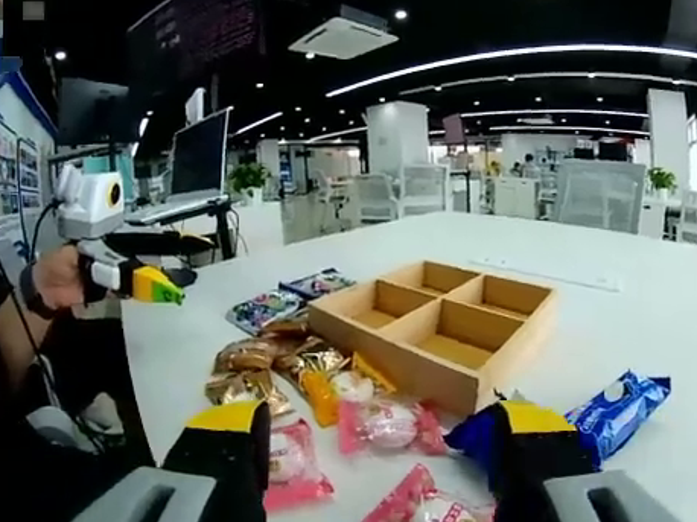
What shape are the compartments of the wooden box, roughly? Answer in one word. Rectangular
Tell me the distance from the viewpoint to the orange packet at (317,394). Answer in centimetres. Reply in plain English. 24.2 centimeters or so.
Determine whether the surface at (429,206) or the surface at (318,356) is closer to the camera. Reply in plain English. The surface at (318,356), I think.
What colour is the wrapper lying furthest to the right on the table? The wrapper furthest to the right is blue.
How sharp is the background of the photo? Somewhat soft and low in detail
